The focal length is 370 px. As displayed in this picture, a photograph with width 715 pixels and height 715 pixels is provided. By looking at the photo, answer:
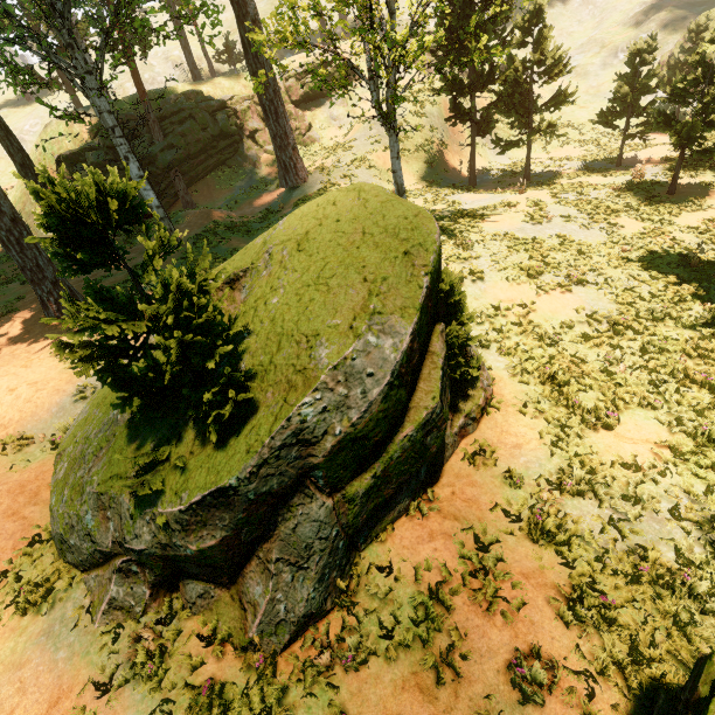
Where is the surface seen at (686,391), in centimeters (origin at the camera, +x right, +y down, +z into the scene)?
(768, 80, 875)

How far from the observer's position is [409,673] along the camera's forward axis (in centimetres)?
575

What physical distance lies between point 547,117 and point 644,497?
113ft

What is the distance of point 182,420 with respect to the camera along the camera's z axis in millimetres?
6414

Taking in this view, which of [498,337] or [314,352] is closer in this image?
[314,352]

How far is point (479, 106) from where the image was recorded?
29.1m

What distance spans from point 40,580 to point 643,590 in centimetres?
1083

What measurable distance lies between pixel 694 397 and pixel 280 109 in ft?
81.6

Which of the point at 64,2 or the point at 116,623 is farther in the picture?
the point at 64,2

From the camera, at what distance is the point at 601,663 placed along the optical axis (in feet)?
16.5

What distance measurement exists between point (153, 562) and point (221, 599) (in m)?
1.30

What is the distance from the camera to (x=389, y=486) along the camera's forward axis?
6.39 meters

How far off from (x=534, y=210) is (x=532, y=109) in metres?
10.3

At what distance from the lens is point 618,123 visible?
29431 millimetres

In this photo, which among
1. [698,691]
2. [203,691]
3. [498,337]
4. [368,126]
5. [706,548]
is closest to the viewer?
[698,691]

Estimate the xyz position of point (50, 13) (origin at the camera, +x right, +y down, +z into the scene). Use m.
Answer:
(-11.69, -13.14, 14.11)

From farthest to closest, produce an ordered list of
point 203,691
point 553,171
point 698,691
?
point 553,171 > point 203,691 > point 698,691

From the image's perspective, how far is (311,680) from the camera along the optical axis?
579 cm

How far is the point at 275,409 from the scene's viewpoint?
17.6 feet

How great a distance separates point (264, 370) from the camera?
586 cm

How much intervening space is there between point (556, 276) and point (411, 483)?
9045 millimetres

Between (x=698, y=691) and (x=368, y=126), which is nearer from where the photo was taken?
(x=698, y=691)

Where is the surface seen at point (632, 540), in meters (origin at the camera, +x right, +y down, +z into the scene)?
(4.66, 3.09, 6.37)
